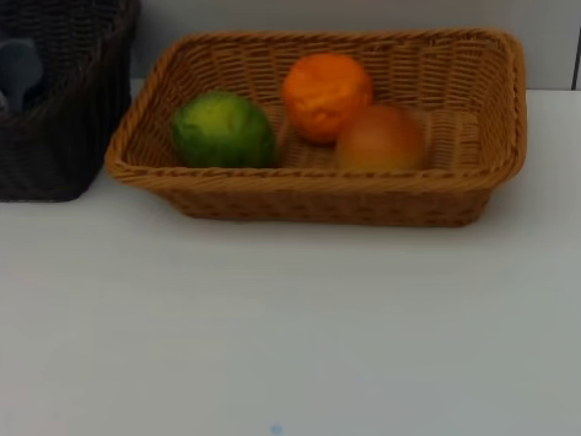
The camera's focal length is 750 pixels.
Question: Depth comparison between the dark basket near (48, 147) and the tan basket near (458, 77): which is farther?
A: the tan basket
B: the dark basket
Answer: A

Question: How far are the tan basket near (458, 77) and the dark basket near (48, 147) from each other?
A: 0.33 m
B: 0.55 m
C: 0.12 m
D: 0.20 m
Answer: A

